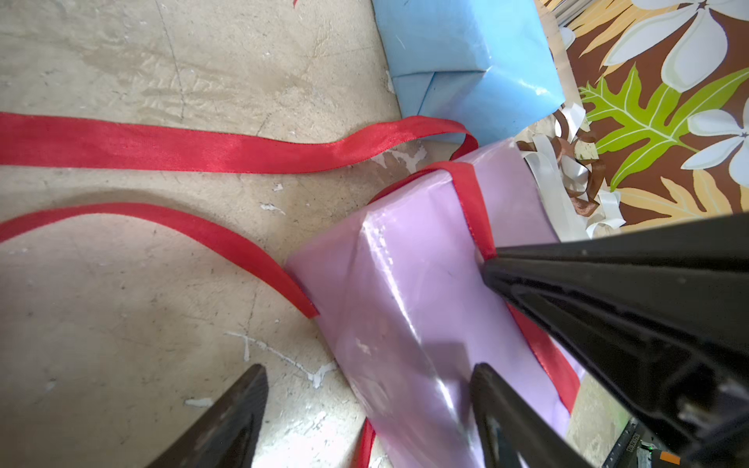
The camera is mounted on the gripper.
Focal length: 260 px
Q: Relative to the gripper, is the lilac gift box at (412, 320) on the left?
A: no
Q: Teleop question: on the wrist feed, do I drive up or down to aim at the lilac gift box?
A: Up, in the camera frame.
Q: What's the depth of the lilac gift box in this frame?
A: Maybe 8.8 centimeters.
